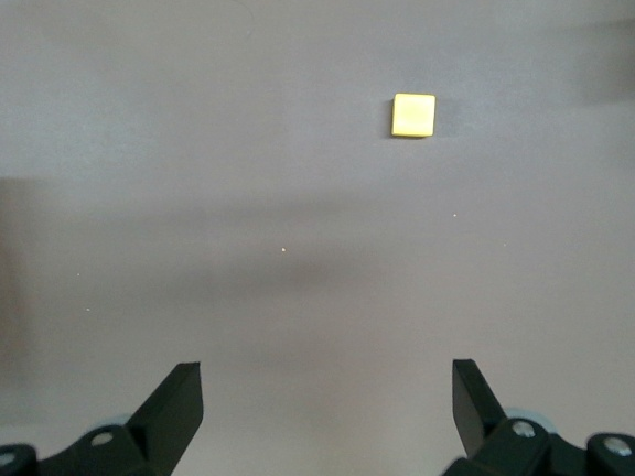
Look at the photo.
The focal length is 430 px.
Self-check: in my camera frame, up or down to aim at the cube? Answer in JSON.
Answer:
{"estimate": "up"}
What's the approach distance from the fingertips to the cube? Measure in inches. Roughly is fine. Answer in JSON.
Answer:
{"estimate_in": 15}
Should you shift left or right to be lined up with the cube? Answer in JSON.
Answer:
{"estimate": "right"}
